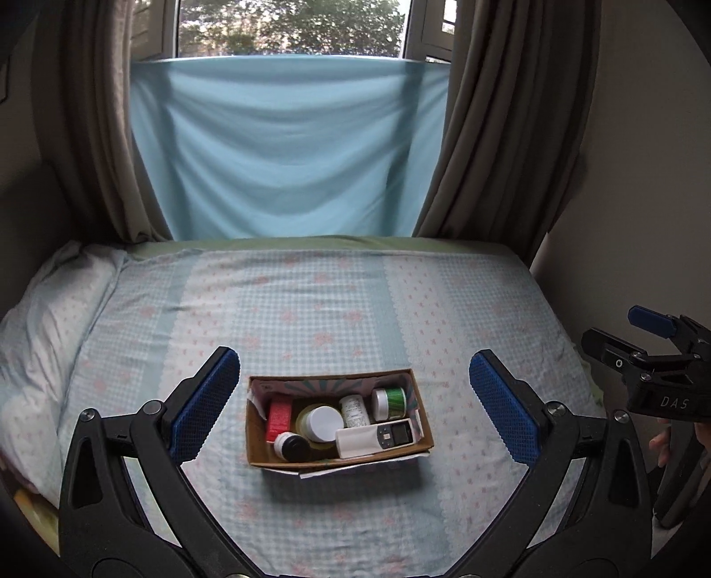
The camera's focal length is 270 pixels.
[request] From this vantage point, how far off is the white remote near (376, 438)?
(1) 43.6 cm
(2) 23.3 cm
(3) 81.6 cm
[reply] (1) 43.6 cm
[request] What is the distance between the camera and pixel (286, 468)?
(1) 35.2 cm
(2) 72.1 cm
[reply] (1) 35.2 cm
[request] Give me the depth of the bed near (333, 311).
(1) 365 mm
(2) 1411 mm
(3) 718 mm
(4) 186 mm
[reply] (3) 718 mm
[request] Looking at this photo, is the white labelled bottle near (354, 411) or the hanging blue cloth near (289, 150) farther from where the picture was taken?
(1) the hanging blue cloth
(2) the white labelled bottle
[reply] (1) the hanging blue cloth
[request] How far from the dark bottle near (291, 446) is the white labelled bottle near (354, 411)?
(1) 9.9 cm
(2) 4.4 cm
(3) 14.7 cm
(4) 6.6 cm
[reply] (3) 14.7 cm
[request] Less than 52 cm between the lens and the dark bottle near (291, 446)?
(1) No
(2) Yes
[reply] (2) Yes
